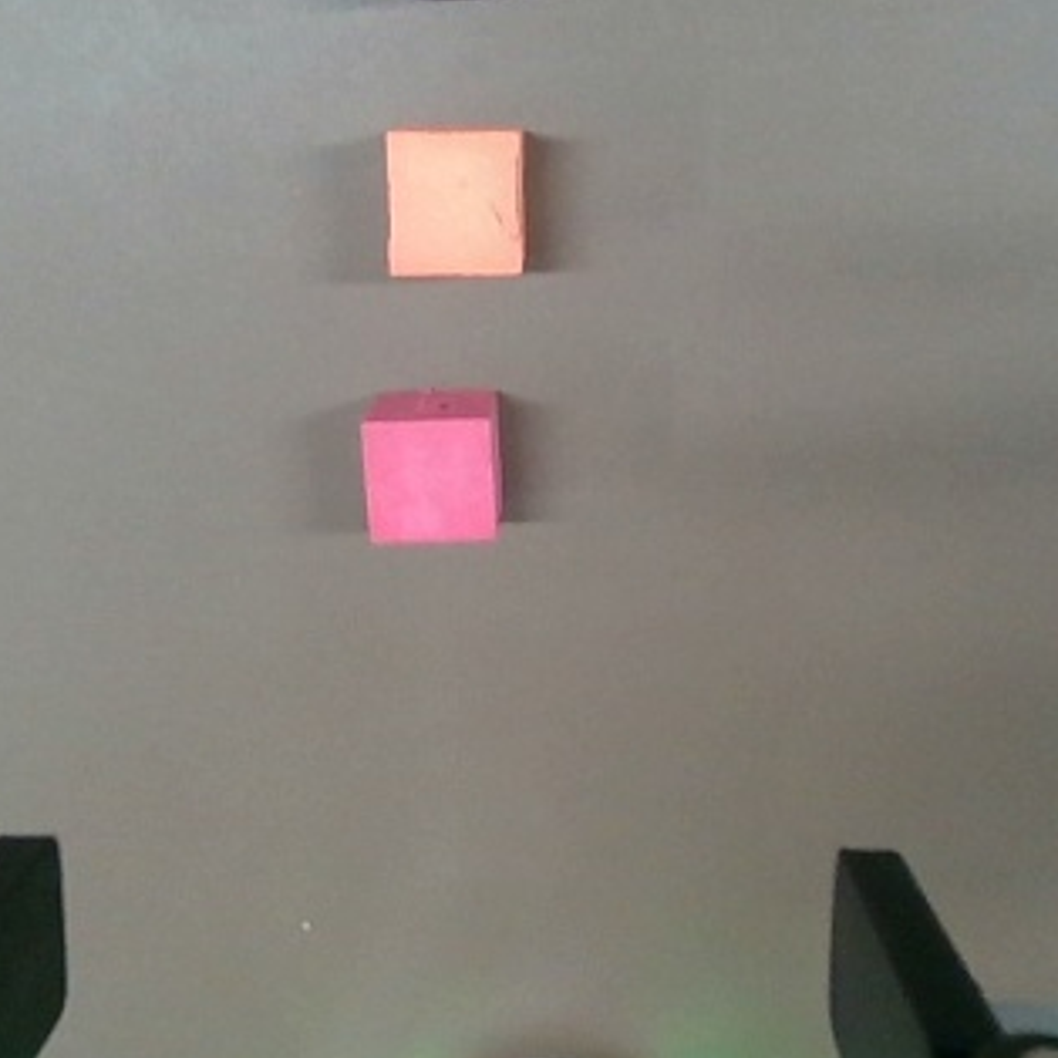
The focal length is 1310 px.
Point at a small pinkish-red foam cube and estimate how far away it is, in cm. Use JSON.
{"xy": [429, 439], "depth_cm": 60.1}
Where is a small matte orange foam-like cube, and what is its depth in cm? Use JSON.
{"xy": [449, 176], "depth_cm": 57.1}
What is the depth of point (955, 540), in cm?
66.9
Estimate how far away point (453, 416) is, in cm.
61.0
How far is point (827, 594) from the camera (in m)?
0.677
